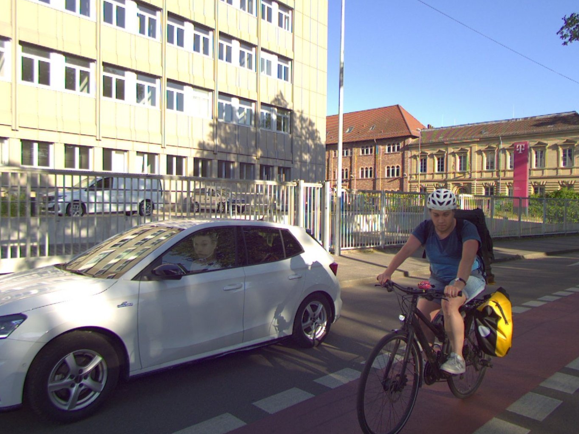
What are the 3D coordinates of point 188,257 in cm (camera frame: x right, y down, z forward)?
(-118, 45, 485)

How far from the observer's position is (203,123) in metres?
32.2

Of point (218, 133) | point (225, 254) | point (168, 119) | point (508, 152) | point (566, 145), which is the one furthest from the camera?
point (508, 152)

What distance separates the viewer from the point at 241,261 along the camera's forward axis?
5.09 m

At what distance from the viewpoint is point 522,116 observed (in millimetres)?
57026

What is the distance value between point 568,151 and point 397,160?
21138 mm

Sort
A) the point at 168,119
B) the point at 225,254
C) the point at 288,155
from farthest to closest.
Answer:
the point at 288,155, the point at 168,119, the point at 225,254

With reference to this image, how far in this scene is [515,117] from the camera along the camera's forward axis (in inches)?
2264

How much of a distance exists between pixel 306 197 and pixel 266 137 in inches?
1024

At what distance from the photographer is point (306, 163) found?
1634 inches

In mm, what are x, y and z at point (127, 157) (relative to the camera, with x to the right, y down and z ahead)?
(-10858, -3834, 27643)

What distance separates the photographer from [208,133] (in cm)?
3251

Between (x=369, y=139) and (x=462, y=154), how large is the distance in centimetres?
1430

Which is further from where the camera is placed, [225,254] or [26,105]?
[26,105]

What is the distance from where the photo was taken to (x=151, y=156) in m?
30.4

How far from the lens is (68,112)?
2469 cm

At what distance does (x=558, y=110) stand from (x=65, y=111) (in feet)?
183

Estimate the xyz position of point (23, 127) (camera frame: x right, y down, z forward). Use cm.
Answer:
(-1493, -483, 2279)

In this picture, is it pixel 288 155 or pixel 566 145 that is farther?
pixel 566 145

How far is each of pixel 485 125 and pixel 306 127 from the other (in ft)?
99.4

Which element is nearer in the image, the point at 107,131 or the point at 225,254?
the point at 225,254

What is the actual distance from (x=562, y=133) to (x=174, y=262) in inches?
2227

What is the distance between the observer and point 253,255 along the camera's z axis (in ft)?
16.3
